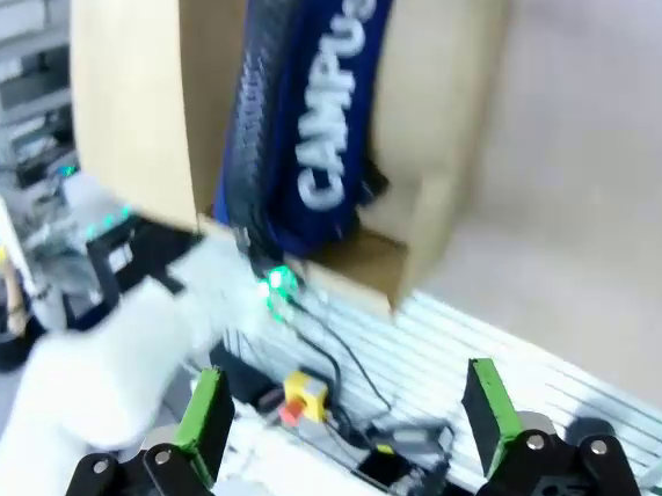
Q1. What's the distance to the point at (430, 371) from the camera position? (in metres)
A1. 0.595

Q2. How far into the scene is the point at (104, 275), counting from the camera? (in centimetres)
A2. 187.9

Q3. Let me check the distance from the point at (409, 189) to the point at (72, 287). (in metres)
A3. 2.387

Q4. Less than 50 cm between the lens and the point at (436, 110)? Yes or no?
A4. Yes

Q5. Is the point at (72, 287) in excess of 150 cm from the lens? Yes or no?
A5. Yes

